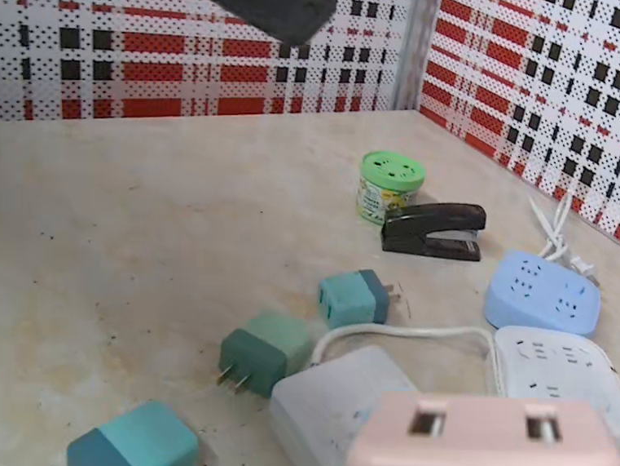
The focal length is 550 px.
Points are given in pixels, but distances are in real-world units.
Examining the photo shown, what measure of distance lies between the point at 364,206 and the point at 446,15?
0.45m

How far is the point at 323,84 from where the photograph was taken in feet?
2.90

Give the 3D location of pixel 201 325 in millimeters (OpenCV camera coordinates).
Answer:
(-68, 59, 428)

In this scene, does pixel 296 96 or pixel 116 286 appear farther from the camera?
pixel 296 96

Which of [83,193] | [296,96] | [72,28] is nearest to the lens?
[83,193]

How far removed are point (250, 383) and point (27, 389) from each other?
11.8cm

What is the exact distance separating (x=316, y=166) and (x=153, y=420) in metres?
0.39

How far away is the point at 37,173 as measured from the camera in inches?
22.50

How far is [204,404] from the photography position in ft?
1.22

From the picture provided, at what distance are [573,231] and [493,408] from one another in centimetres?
61.3

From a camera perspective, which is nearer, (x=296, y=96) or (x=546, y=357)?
(x=546, y=357)

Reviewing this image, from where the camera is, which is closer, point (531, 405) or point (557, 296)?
point (531, 405)

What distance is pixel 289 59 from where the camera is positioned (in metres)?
0.83

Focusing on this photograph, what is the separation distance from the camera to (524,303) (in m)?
0.43

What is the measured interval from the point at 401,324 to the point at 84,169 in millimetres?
334

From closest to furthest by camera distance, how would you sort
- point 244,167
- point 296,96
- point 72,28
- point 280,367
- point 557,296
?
point 280,367 < point 557,296 < point 244,167 < point 72,28 < point 296,96

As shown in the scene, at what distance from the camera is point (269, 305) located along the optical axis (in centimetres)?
45.3

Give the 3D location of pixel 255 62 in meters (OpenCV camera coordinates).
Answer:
(-0.067, -0.227, 0.812)

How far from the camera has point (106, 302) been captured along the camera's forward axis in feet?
1.45

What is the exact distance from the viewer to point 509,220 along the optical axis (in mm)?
623

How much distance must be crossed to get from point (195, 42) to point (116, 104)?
4.66 inches

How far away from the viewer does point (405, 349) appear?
1.396 feet

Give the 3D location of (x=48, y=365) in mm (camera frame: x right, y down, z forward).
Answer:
(-145, 71, 389)
